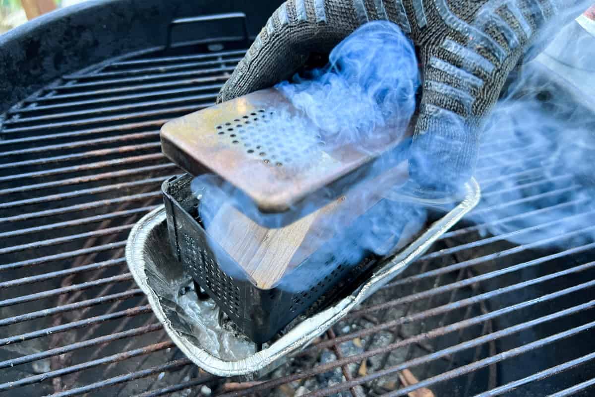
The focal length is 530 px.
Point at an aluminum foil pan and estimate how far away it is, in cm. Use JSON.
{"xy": [211, 322], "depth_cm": 31.8}
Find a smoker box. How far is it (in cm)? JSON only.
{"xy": [238, 283], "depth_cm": 25.7}
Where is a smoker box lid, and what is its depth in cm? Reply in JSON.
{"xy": [267, 149], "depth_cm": 23.9}
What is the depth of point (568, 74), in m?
0.432
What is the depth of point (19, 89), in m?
0.424
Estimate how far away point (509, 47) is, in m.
0.255
